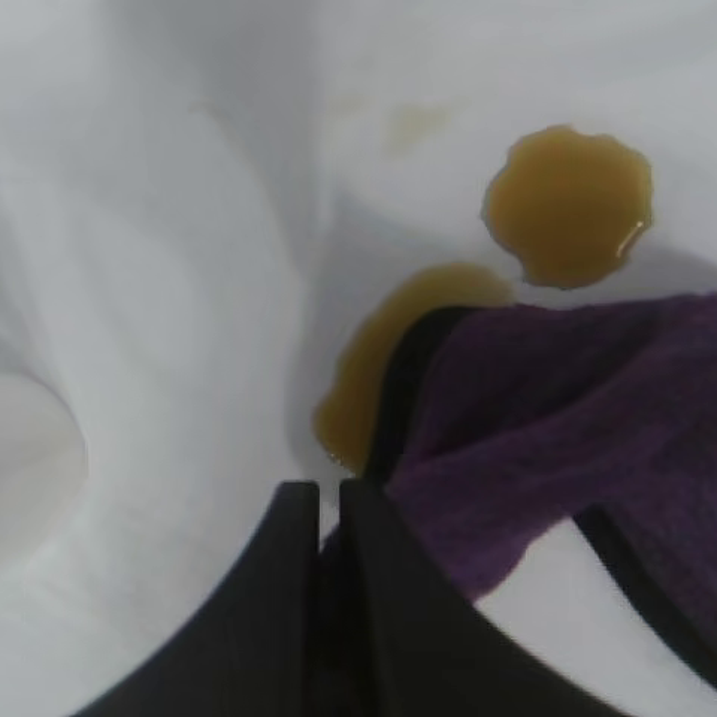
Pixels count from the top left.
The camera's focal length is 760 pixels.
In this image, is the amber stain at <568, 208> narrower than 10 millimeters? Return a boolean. False
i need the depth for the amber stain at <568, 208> 15.5 centimeters
